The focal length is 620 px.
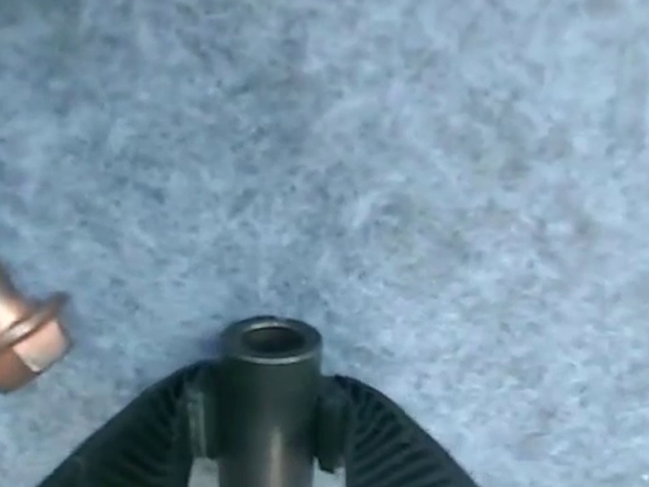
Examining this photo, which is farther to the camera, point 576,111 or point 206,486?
point 206,486

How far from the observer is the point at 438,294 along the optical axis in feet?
0.365

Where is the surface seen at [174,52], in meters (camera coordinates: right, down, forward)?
(-0.023, -0.029, 0.095)

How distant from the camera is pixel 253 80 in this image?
0.097 meters

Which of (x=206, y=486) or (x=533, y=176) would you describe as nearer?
(x=533, y=176)

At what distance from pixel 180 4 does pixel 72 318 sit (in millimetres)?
57

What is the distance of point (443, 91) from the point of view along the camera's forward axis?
0.098 meters

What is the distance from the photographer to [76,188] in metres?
0.102

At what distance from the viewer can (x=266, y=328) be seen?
0.361ft

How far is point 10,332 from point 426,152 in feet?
0.235

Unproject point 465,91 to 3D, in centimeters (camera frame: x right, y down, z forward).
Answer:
(2.2, -2.4, 9.8)

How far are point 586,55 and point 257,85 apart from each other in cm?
5.1

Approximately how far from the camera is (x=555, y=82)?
0.098 metres

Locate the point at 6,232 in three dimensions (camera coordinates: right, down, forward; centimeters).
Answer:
(-5.4, -0.2, 10.5)

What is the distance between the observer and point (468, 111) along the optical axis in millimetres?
99

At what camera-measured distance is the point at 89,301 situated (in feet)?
0.359

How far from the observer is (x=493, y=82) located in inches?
3.86

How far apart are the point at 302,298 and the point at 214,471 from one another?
0.042 metres

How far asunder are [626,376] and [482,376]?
0.088 feet

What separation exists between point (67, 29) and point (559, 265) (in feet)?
0.290
